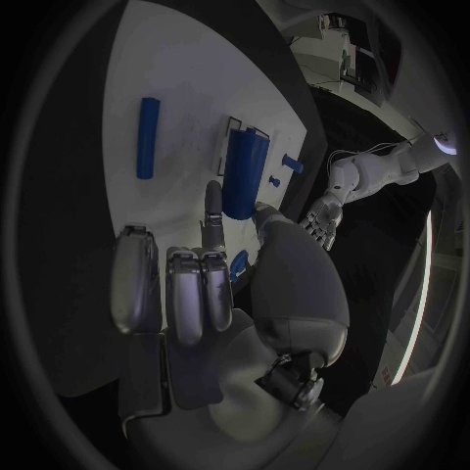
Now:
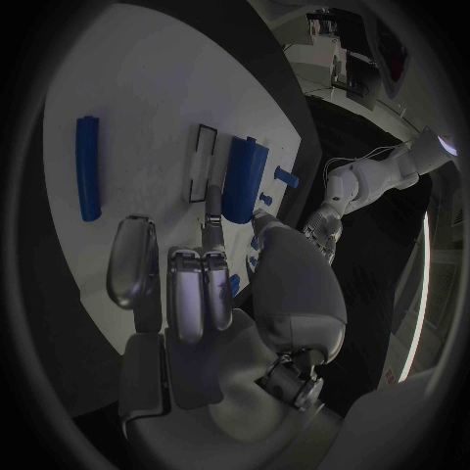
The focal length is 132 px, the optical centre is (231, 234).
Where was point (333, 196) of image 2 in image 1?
[334, 185]
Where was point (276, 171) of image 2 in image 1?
[284, 158]
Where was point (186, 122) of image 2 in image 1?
[218, 113]
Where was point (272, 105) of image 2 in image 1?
[282, 101]
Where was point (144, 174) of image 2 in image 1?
[186, 150]
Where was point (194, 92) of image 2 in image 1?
[225, 90]
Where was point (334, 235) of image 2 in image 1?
[334, 220]
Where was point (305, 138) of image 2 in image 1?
[311, 130]
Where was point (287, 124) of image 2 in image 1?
[294, 117]
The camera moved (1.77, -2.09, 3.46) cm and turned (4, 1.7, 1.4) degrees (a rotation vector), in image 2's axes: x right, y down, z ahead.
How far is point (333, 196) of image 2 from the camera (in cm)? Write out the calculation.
Match in image 1: (334, 185)
Lens distortion: too large to triangulate
Estimated depth ~ 29.2 cm
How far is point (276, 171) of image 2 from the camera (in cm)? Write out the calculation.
Match in image 1: (284, 158)
Lens distortion: too large to triangulate
Estimated depth ~ 21.6 cm
